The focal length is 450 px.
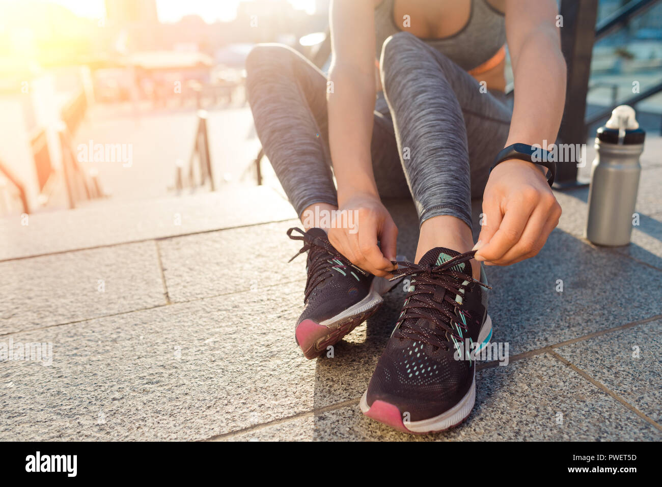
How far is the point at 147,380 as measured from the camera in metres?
0.88

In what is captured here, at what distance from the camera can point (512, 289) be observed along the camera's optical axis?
1.18 metres

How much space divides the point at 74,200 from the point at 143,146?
27.5ft

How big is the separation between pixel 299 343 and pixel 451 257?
1.05 ft

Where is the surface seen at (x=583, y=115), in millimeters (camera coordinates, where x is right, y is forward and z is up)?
(1075, 1932, 545)

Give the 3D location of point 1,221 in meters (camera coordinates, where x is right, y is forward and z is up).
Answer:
(-1.46, 2.01, 0.10)

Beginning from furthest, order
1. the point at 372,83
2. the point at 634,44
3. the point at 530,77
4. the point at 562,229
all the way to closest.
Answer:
1. the point at 634,44
2. the point at 562,229
3. the point at 372,83
4. the point at 530,77

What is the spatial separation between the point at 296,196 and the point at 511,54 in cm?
57

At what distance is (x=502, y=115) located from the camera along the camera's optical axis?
1.34 meters

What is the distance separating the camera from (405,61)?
39.6 inches

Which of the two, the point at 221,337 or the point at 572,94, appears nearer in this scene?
the point at 221,337

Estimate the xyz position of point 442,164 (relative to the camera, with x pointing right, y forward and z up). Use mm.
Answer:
(216, 877, 152)

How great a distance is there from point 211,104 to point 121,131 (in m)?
6.38

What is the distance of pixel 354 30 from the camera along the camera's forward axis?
1.11m

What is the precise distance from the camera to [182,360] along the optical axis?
3.11 feet

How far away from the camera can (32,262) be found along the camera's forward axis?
154 cm

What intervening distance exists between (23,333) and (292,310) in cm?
65

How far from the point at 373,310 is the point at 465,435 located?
29cm

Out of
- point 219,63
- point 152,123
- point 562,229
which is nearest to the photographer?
point 562,229

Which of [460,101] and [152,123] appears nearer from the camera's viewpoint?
[460,101]

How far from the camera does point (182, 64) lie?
19.0 metres

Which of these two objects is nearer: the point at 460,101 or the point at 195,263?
the point at 460,101

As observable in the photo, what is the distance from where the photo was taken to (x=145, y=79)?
83.2 feet
